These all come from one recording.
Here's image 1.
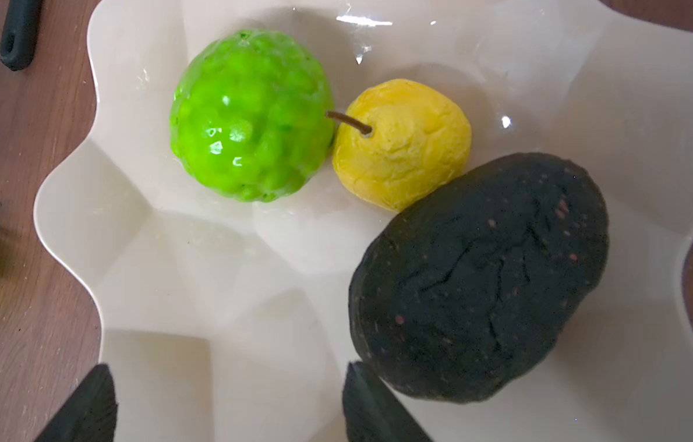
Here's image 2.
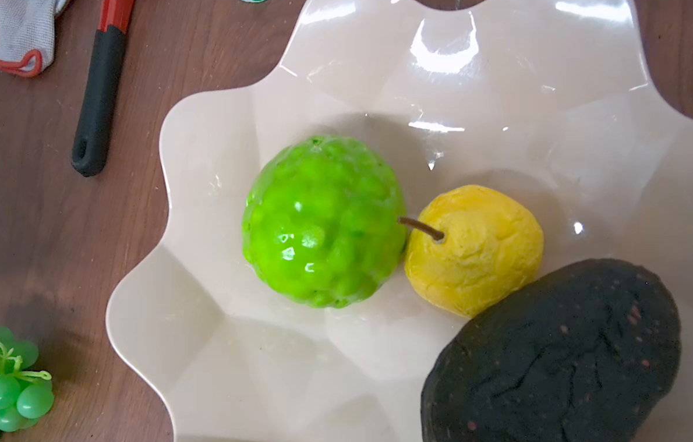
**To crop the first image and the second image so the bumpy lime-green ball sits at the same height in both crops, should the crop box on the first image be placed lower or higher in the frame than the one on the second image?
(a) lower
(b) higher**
b

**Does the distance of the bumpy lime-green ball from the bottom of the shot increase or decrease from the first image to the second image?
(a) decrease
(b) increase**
a

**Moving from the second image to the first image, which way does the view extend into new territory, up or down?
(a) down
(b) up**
a

